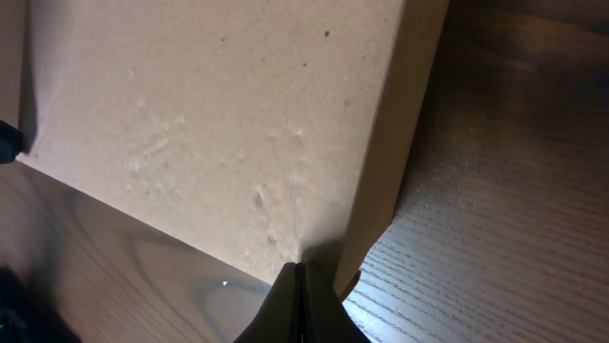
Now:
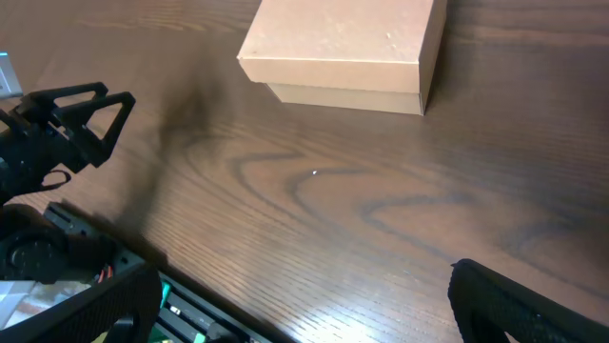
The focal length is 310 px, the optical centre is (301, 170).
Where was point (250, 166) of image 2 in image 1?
[146, 249]
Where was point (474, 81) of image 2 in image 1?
[493, 167]
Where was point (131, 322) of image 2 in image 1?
on the gripper
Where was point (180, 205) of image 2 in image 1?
[81, 281]
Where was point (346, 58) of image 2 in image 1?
[173, 234]
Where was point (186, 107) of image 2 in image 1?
hidden
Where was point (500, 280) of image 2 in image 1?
on the gripper
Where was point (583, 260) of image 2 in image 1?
out of view
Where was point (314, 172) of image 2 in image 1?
[224, 283]
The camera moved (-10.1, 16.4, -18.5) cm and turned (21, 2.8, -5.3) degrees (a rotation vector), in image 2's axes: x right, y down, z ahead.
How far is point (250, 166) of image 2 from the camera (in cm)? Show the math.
Match in image 1: (146, 249)
Lens distortion: small
Corrected for the turn = (146, 249) rotated by (-21, -2.8, 5.3) degrees = (82, 374)
Disparity in y = 374 - 166 = 208 px
Pixels from centre = 374 - 170 = 204 px
Depth = (focal length * move down - pixels from centre * move ahead) / disparity = (310 * 16.4 - 204 * (-18.5)) / 208 = (5084 - (-3774)) / 208 = 8858 / 208 = 42.6 cm
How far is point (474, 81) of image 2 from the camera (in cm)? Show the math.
Match in image 1: (493, 167)
Lens distortion: small
Corrected for the turn = (493, 167) rotated by (-21, -2.8, 5.3) degrees = (480, 302)
Disparity in y = 302 - 81 = 221 px
Pixels from centre = 302 - 170 = 132 px
Depth = (focal length * move down - pixels from centre * move ahead) / disparity = (310 * 16.4 - 132 * (-18.5)) / 221 = (5084 - (-2442)) / 221 = 7526 / 221 = 34.1 cm
